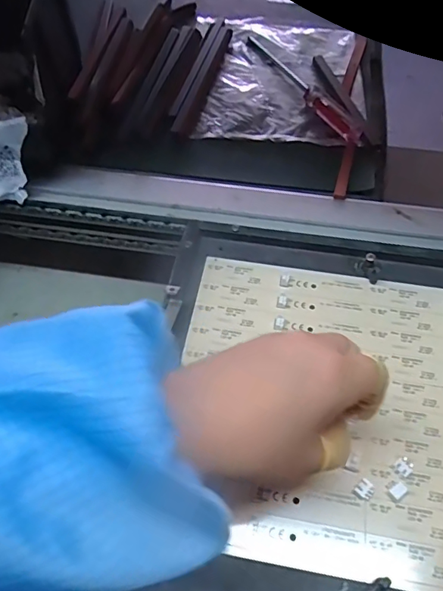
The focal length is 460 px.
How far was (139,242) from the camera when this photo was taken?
440mm

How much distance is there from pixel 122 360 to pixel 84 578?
8.5 cm

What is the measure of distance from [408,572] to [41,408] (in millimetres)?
224

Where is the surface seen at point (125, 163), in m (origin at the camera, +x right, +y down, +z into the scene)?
(-0.092, -0.126, 0.445)

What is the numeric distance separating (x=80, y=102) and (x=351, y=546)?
1.441 feet

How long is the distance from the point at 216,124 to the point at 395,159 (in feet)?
0.72

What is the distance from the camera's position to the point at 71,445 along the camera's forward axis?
0.19 meters

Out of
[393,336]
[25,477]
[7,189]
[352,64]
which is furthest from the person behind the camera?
[352,64]

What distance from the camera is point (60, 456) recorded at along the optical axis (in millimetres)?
185

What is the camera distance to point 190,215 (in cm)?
40.2

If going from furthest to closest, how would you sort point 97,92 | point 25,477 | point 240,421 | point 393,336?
point 97,92 → point 393,336 → point 240,421 → point 25,477

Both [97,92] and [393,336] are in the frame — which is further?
[97,92]

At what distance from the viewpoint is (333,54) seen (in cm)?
55.1

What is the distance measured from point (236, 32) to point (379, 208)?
12.73 inches

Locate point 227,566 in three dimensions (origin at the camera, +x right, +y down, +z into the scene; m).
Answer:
(0.004, 0.153, 0.262)

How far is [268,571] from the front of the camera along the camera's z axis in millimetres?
261

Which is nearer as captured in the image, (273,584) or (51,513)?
(51,513)

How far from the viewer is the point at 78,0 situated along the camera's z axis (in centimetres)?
58.6

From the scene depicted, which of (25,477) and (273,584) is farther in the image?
(273,584)

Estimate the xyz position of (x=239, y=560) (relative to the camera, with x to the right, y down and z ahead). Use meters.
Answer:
(0.010, 0.150, 0.263)

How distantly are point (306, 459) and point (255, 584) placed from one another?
94 mm

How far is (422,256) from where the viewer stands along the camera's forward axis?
14.92 inches

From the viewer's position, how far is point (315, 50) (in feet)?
1.82
